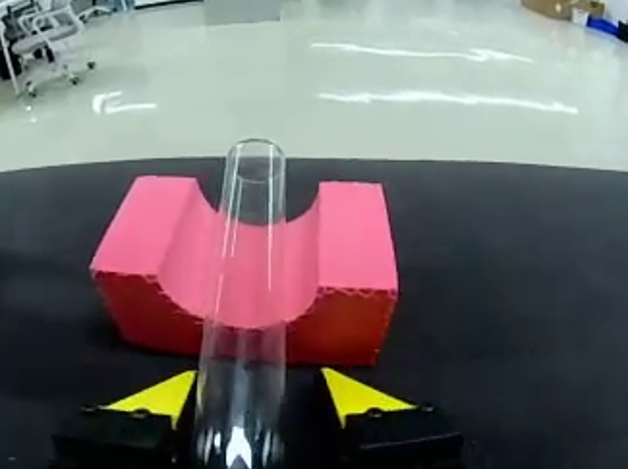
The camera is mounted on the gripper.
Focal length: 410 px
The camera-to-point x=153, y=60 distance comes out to 2.63m.
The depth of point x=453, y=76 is 2.42m.
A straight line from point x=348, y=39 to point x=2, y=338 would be 3.14m long.
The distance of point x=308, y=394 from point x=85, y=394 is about 0.07m.
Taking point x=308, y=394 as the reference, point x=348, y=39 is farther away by 2.73m.
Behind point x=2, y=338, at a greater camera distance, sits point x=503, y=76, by 2.36m.
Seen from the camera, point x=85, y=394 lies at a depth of 0.10m.
